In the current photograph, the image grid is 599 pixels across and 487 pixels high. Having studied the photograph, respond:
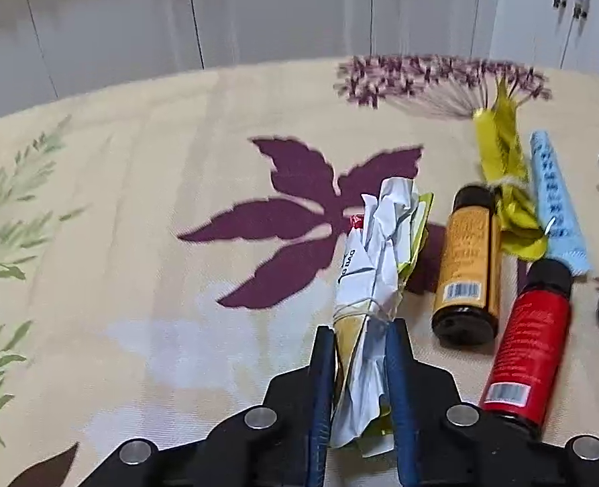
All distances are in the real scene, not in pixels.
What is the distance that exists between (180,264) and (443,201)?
12.4 cm

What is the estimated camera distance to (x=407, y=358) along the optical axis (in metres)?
0.10

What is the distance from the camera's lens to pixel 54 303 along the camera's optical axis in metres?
0.17

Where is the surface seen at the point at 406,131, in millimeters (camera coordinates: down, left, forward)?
(-65, -61, 227)

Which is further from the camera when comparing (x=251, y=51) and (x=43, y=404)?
(x=251, y=51)

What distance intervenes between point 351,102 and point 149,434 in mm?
218

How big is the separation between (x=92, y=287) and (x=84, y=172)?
0.10 metres

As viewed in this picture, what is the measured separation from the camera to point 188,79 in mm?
303

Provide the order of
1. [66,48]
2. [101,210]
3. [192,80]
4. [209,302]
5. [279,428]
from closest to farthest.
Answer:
[279,428]
[209,302]
[101,210]
[192,80]
[66,48]

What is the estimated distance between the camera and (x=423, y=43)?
97.2cm

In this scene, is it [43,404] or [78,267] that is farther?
[78,267]

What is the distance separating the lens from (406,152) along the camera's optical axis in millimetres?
213

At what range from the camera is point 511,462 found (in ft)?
0.20

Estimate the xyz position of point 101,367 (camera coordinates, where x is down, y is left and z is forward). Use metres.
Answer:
(0.048, 0.079, 0.144)

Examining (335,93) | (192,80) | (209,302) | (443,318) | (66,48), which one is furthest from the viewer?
(66,48)

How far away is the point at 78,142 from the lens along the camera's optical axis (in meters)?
0.26

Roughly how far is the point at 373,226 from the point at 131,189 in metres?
0.14

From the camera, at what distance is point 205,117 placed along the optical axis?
0.846 feet

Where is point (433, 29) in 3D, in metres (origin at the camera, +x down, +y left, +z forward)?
(-0.566, -0.338, 0.940)

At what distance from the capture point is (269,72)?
0.965ft

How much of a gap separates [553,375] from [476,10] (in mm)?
1097

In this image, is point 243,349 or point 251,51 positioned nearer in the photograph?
point 243,349

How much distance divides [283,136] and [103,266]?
0.12 metres
